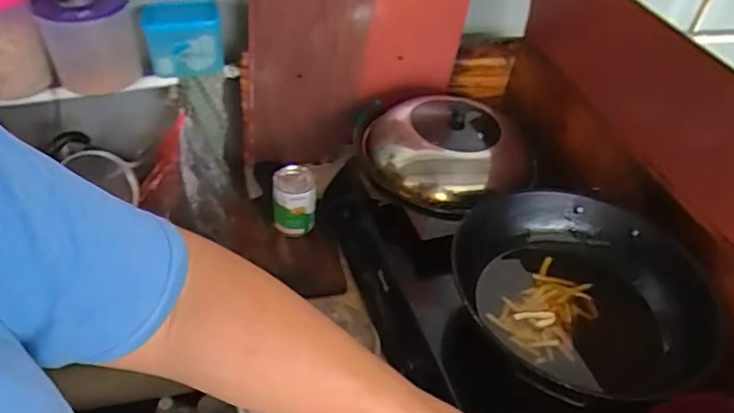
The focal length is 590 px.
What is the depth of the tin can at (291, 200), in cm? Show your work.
Edges: (294, 164), (294, 236)
Real size ≈ 12.8 cm
Size in pixels = 236 − 164 = 72 px
Depth = focal length × real size / size in pixels = 590 × 12.8 / 72 = 104.9 cm
